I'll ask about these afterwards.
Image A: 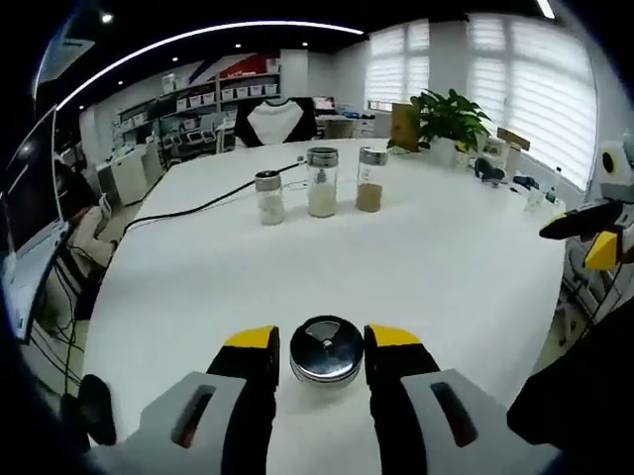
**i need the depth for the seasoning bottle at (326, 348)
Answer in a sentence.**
It's 94 millimeters away.

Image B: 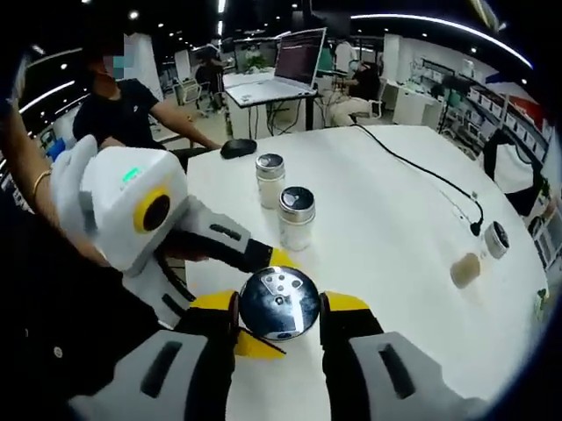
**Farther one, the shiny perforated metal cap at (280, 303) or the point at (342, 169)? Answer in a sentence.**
The point at (342, 169) is farther.

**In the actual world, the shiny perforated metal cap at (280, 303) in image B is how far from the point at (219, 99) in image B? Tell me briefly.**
Looks like 3863 millimeters.

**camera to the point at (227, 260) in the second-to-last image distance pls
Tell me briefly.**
Close to 286 millimeters.

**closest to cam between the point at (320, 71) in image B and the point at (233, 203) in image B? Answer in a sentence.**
The nearer one is the point at (233, 203) in image B.

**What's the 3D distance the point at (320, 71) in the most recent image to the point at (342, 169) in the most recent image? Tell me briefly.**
1584 millimeters

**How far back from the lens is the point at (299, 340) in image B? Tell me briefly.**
180 millimeters or so.

